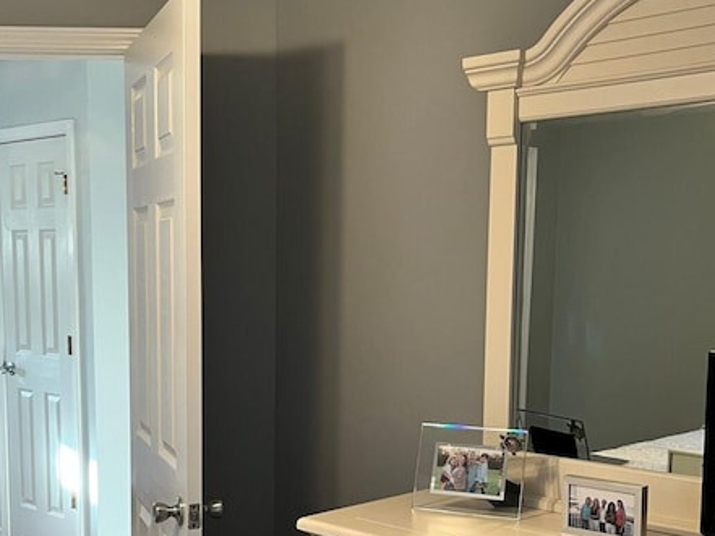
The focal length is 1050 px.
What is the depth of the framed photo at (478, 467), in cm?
223.6
